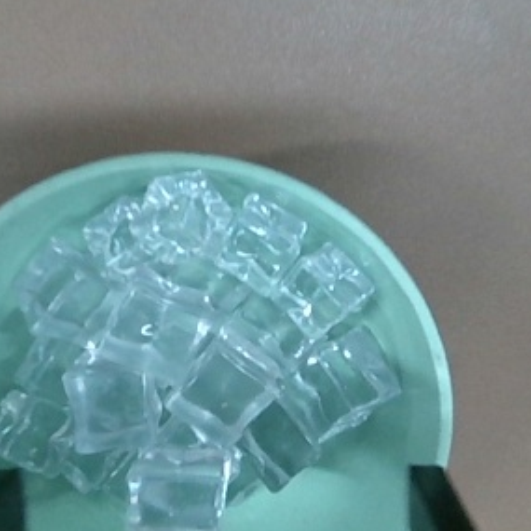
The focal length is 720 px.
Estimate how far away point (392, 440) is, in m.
0.18
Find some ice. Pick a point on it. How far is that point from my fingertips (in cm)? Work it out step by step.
Where the fingertips would meet: pixel (215, 487), depth ~ 16.4 cm
Ice: pixel (174, 483), depth ~ 19.7 cm
Forward = object depth - fingertip depth = 19.7 - 16.4 = 3.3 cm
Right of the fingertips ~ -1.4 cm
Down from the fingertips ~ 1.1 cm
Distance = sqrt(forward**2 + right**2 + down**2) = sqrt(3.3**2 + (-1.4)**2 + 1.1**2) = 3.7 cm
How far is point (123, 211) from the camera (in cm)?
18.6
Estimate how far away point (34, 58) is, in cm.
20.8
